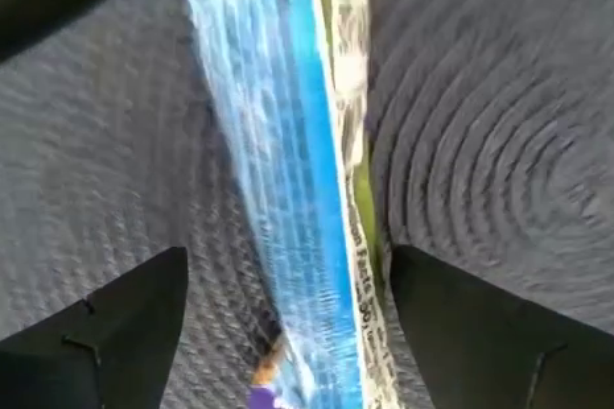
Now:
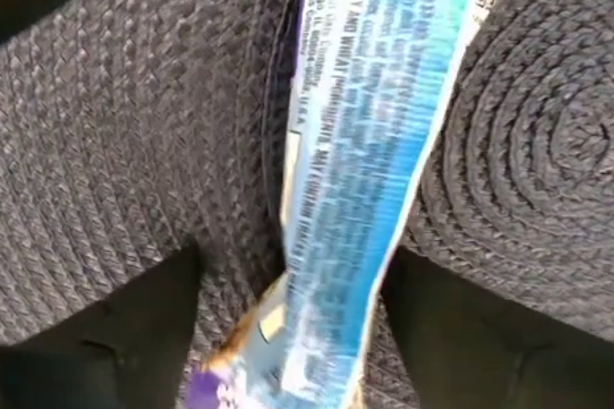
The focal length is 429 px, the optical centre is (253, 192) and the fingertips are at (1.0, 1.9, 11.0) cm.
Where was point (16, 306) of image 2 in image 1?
[35, 302]
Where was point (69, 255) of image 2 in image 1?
[91, 257]
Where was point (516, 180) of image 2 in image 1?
[516, 214]
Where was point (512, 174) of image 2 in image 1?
[512, 211]
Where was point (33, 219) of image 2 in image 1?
[63, 222]
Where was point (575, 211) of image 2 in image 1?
[563, 246]
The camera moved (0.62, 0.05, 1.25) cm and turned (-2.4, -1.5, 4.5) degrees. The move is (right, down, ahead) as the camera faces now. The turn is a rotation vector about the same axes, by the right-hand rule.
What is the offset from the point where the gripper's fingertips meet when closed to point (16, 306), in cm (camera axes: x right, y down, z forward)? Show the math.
In image 1: (35, 302)
Lens distortion: small
Corrected for the turn = (35, 302) rotated by (2.4, 1.5, -4.5) degrees = (59, 298)
Shift in x = 59 - 16 = 43 px
Pixels from centre = 59 - 253 = -194 px
Depth = (focal length * move right - pixels from centre * move ahead) / shift = (429 * 0.62 - (-194) * 1.25) / 43 = (265.98 - (-242.5)) / 43 = 508.48 / 43 = 11.8 cm
Right of the camera = (x - centre x) * depth / focal length = (16 - 253) * 11.8 / 429 = -6.5 cm
Down from the camera = (y - centre y) * depth / focal length = (306 - 192) * 11.8 / 429 = 3.1 cm
Offset = (right, down, depth) - fingertips = (-6.5, 3.1, 11.8) - (1.0, 1.9, 11.0) = (-7.5, 1.2, 0.8) cm
Is that point where the fingertips would close? no
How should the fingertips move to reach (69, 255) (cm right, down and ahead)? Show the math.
In image 1: (91, 257)
Lens distortion: small
Corrected for the turn = (91, 257) rotated by (2.4, 1.5, -4.5) degrees = (109, 250)
Shift in x = 109 - 69 = 40 px
Pixels from centre = 109 - 253 = -144 px
Depth = (focal length * move right - pixels from centre * move ahead) / shift = (429 * 0.62 - (-144) * 1.25) / 40 = (265.98 - (-180)) / 40 = 445.98 / 40 = 11.1 cm
Right of the camera = (x - centre x) * depth / focal length = (69 - 253) * 11.1 / 429 = -4.8 cm
Down from the camera = (y - centre y) * depth / focal length = (255 - 192) * 11.1 / 429 = 1.6 cm
Offset = (right, down, depth) - fingertips = (-4.8, 1.6, 11.1) - (1.0, 1.9, 11.0) = (-5.8, -0.3, 0.1) cm
Is that point where the fingertips would close? no
